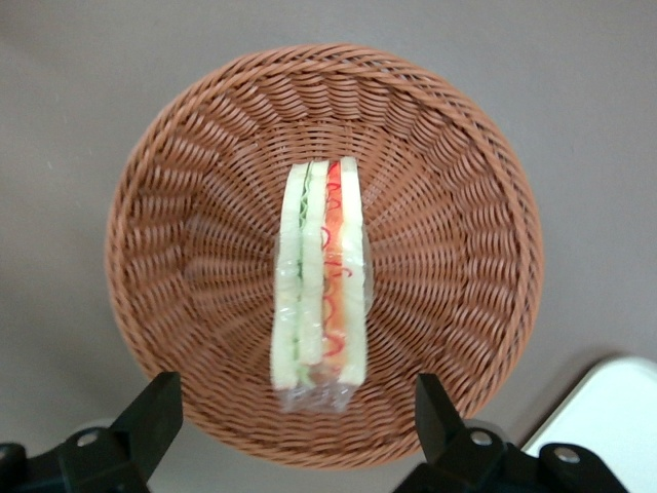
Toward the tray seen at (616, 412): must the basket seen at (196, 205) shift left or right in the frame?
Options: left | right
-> right
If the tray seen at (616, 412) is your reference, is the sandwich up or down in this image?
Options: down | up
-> up
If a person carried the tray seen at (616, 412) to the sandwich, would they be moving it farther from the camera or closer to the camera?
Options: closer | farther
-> closer
